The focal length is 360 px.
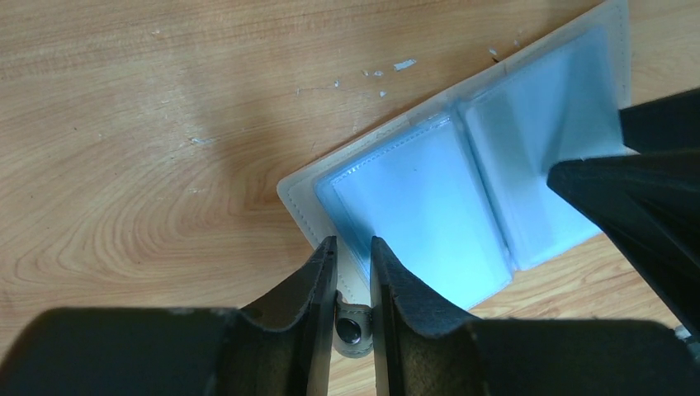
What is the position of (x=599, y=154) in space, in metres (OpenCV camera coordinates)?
(0.110, -0.021, 0.160)

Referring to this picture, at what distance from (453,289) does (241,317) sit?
15.6 centimetres

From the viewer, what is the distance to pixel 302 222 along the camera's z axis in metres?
0.146

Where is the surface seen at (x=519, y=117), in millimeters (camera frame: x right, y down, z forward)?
(68, -35, 148)

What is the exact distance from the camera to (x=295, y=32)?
0.121 m

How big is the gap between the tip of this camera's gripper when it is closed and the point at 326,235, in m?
0.012

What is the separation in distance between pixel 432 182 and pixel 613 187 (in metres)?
0.063

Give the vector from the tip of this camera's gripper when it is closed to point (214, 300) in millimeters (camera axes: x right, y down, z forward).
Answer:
(-58, 24, 0)

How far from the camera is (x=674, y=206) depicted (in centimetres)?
10.4

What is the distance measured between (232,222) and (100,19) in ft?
0.251

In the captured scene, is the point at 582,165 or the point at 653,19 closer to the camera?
the point at 582,165

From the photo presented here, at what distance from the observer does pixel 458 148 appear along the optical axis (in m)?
0.147

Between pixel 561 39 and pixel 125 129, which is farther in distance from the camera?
pixel 561 39

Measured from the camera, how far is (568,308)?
215mm

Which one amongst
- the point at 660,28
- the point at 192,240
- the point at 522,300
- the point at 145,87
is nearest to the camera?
the point at 145,87

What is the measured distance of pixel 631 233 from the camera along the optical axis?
12.6 centimetres

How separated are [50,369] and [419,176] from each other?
13.1cm

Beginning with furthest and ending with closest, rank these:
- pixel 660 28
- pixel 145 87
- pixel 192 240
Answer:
pixel 660 28
pixel 192 240
pixel 145 87

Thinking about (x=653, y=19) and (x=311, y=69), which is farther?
(x=653, y=19)

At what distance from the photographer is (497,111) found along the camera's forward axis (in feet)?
0.476

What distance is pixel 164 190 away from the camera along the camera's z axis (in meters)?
0.128

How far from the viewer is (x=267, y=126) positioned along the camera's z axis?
12.9cm

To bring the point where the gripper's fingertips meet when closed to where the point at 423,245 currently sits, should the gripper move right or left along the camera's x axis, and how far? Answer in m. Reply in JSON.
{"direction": "right", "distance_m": 0.031}

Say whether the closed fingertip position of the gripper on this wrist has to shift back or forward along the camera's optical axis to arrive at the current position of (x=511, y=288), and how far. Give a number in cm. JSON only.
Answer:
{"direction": "forward", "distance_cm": 4.5}

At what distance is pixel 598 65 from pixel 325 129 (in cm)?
11.9

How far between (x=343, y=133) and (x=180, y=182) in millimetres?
63

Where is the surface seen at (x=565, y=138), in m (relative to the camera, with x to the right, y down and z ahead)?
(0.092, -0.028, 0.155)
